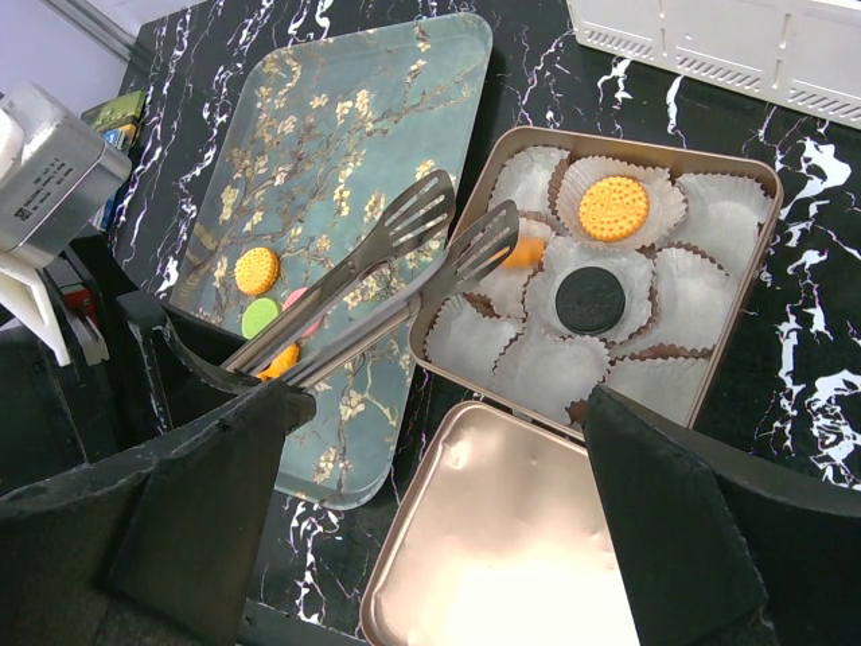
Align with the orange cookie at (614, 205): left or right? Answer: right
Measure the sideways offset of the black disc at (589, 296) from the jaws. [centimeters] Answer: right 10.7
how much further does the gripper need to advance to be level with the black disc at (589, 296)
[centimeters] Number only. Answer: 16.5
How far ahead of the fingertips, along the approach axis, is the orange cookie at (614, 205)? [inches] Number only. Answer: 8.7
